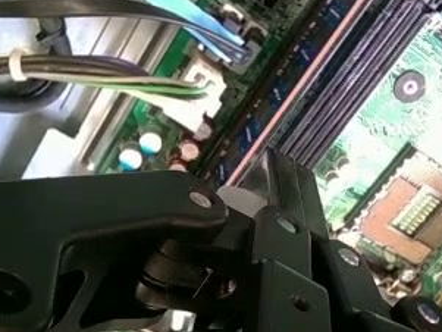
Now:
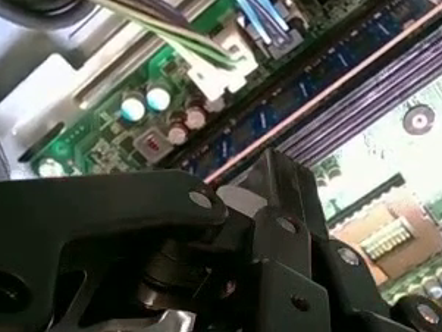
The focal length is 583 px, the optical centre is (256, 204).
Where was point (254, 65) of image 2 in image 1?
[223, 86]
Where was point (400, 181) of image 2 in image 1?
[411, 151]
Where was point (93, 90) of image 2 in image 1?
[95, 150]
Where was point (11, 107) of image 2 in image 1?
hidden
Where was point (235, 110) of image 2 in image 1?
[226, 131]
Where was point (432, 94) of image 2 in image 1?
[414, 57]
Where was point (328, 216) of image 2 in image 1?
[350, 205]
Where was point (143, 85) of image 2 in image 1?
[135, 134]
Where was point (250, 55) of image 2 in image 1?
[218, 77]
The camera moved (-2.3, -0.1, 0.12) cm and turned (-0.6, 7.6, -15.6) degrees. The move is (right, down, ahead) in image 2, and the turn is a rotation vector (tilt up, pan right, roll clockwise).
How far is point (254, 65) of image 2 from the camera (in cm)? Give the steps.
Match in image 1: (223, 86)
Lens distortion: small
Corrected for the turn = (223, 86) rotated by (0.6, -7.6, 15.6) degrees = (180, 63)
Shift in x = 180 − 254 = -74 px
Pixels from centre = 180 − 256 = -76 px
Depth = (focal length × move right − pixels from centre × move ahead) / shift = (583 × (-2.3) − (-76) × 0.12) / (-74) = (-1340.9 − (-9.12)) / (-74) = -1331.78 / (-74) = 18.0 cm
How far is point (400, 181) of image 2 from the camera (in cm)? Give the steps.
Match in image 1: (411, 151)
Lens distortion: small
Corrected for the turn = (411, 151) rotated by (0.6, -7.6, 15.6) degrees = (341, 179)
Shift in x = 341 − 400 = -59 px
Pixels from centre = 341 − 256 = 85 px
Depth = (focal length × move right − pixels from centre × move ahead) / shift = (583 × (-2.3) − 85 × 0.12) / (-59) = (-1340.9 − 10.2) / (-59) = -1351.1 / (-59) = 22.9 cm
